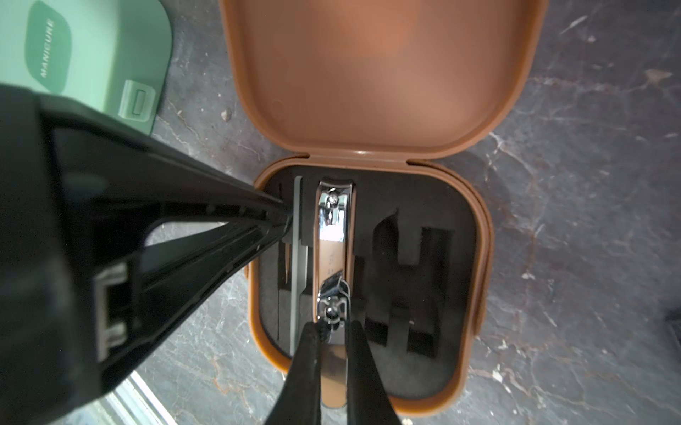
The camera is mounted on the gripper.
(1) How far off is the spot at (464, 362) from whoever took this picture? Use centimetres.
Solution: 10.9 cm.
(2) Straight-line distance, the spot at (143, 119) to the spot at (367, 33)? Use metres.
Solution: 0.141 m.
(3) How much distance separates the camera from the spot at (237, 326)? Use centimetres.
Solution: 15.7 cm.
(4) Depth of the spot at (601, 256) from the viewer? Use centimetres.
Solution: 9.7 cm.
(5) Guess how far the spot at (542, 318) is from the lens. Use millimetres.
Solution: 105 mm.
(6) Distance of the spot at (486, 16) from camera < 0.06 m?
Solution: No.
